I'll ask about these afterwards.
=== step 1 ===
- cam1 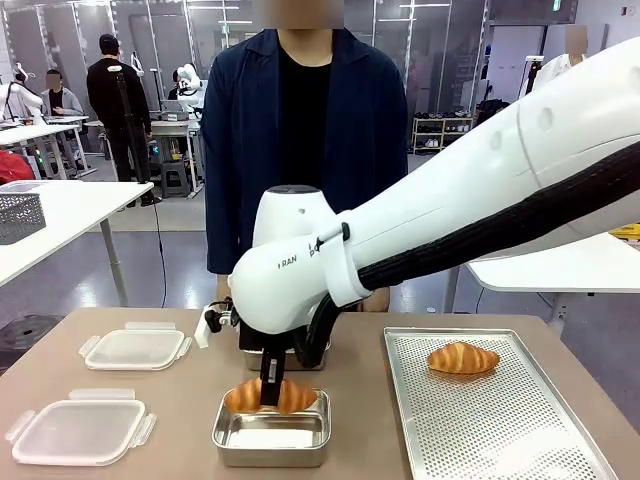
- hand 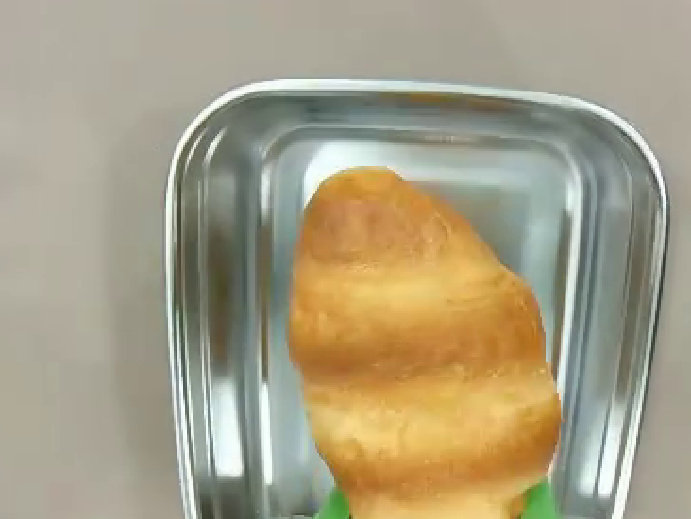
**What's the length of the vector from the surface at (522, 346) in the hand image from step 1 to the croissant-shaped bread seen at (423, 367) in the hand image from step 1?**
approximately 0.7 inches

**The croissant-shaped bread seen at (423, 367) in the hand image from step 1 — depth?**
approximately 4.2 inches

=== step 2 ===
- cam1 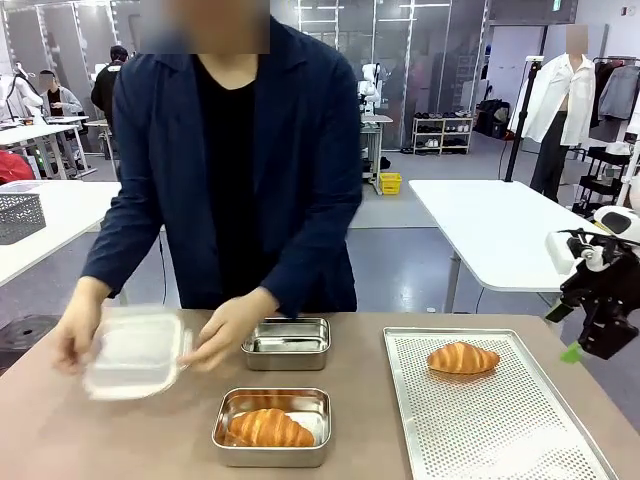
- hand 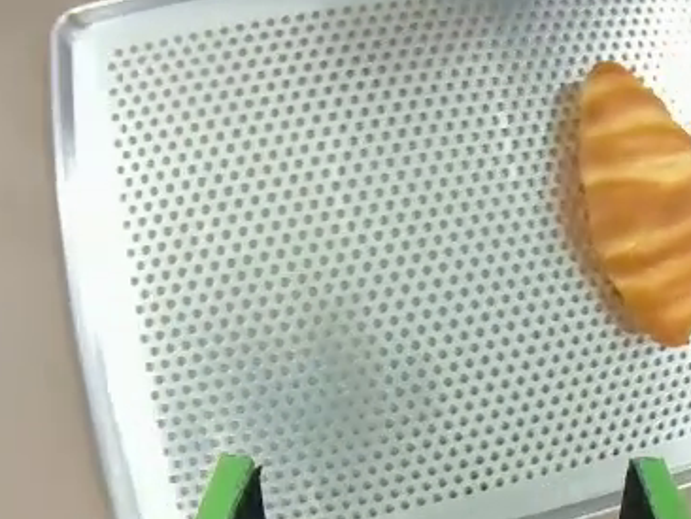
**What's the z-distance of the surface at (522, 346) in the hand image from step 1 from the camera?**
approximately 4.4 inches

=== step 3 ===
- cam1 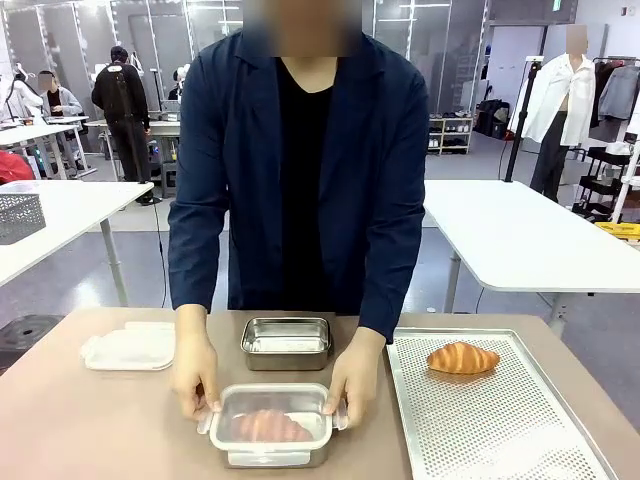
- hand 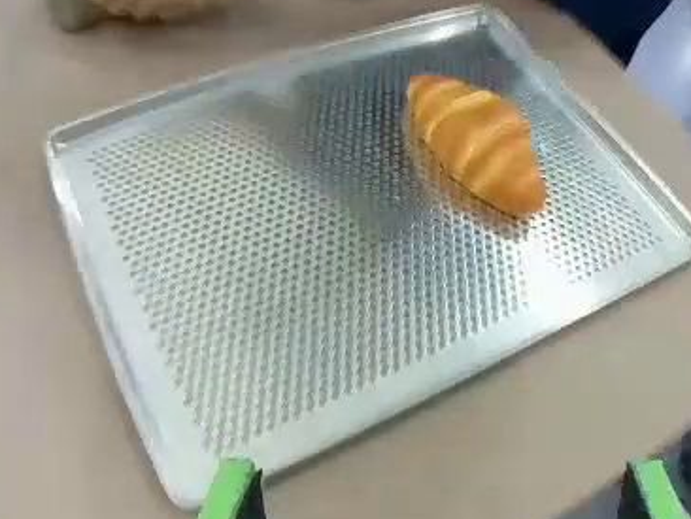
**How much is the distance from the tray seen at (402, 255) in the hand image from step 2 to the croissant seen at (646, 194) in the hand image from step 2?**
approximately 4.7 inches

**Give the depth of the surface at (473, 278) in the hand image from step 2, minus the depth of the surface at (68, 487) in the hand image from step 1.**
2.7 inches

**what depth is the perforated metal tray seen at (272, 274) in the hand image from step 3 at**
approximately 17.1 inches

